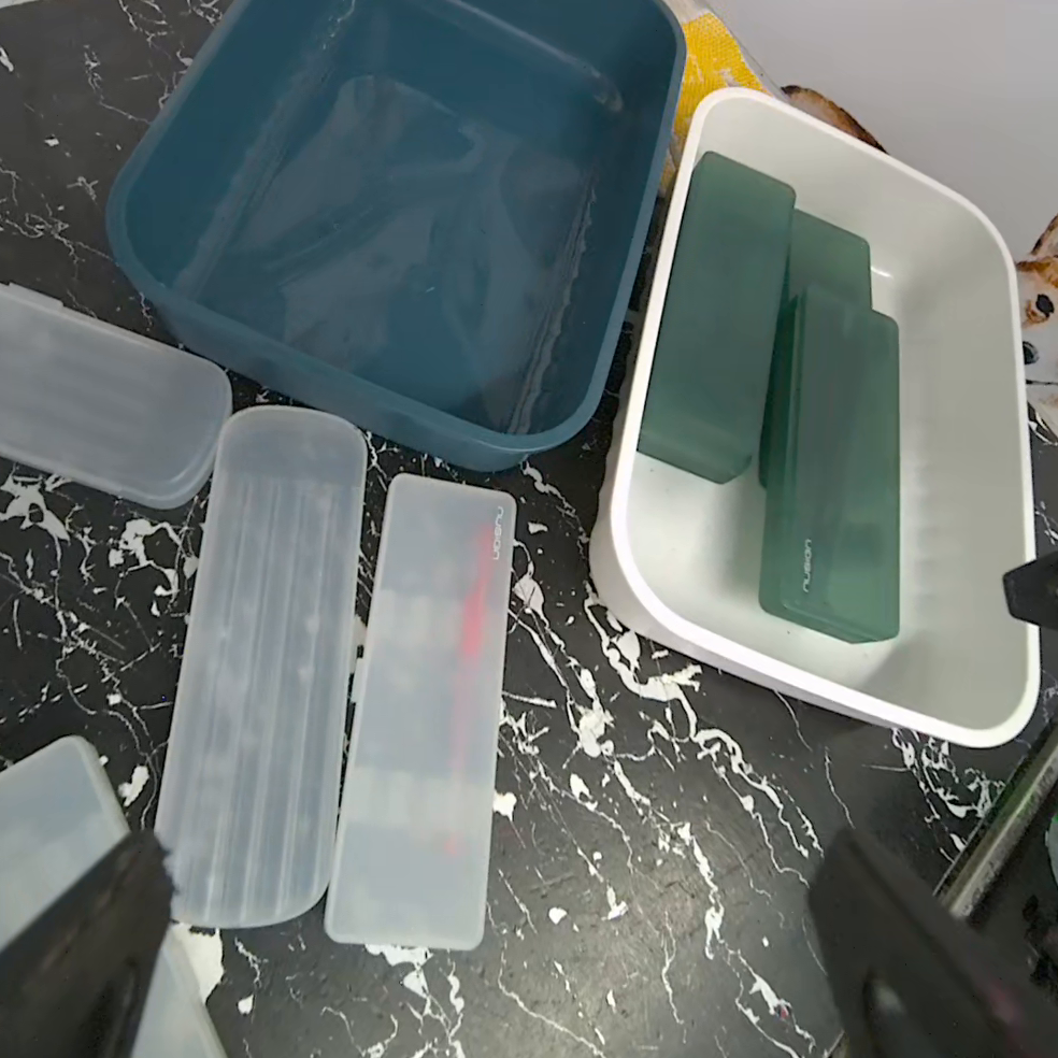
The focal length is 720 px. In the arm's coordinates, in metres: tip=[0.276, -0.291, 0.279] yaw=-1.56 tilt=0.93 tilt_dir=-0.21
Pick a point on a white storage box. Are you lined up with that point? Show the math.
White storage box: pixel (949, 681)
Going straight down, the gripper lands at: (336, 832)
Gap right in the image ≈ 0.328 m
Gap up in the image ≈ 0.069 m
Image right, in the arm's axes = (cos(yaw), sin(yaw)) = (cos(-1.56), sin(-1.56)) = (0.011, -1.000)
Image up, in the arm's axes = (-sin(yaw), cos(yaw)) = (1.000, 0.011)
Move = gap right × image right + gap up × image up = 0.328 × (0.011, -1.000) + 0.069 × (1.000, 0.011) = (0.073, -0.327) m
Goal = tip + move = (0.276, -0.291) + (0.073, -0.327) = (0.349, -0.618) m
Length of the move = √(0.073² + (-0.327)²) = 0.335 m
Lined up (within 0.02 m)? 0.335 ≥ 0.02, so no
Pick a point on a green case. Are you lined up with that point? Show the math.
Green case: pixel (713, 349)
Going straight down, the gripper lands at: (336, 832)
Gap right in the image ≈ 0.183 m
Gap up in the image ≈ 0.229 m
Image right, in the arm's axes = (cos(yaw), sin(yaw)) = (cos(-1.56), sin(-1.56)) = (0.011, -1.000)
Image up, in the arm's axes = (-sin(yaw), cos(yaw)) = (1.000, 0.011)
Move = gap right × image right + gap up × image up = 0.183 × (0.011, -1.000) + 0.229 × (1.000, 0.011) = (0.231, -0.180) m
Goal = tip + move = (0.276, -0.291) + (0.231, -0.180) = (0.507, -0.471) m
Length of the move = √(0.231² + (-0.180)²) = 0.293 m
Lined up (within 0.02 m)? 0.293 ≥ 0.02, so no
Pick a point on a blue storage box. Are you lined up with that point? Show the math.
Blue storage box: pixel (390, 179)
Going straight down, the gripper lands at: (336, 832)
Gap right in the image ≈ 0.002 m
Gap up in the image ≈ 0.348 m
Image right, in the arm's axes = (cos(yaw), sin(yaw)) = (cos(-1.56), sin(-1.56)) = (0.011, -1.000)
Image up, in the arm's axes = (-sin(yaw), cos(yaw)) = (1.000, 0.011)
Move = gap right × image right + gap up × image up = 0.002 × (0.011, -1.000) + 0.348 × (1.000, 0.011) = (0.348, 0.002) m
Goal = tip + move = (0.276, -0.291) + (0.348, 0.002) = (0.624, -0.289) m
Length of the move = √(0.348² + 0.002²) = 0.348 m
Lined up (within 0.02 m)? 0.348 ≥ 0.02, so no
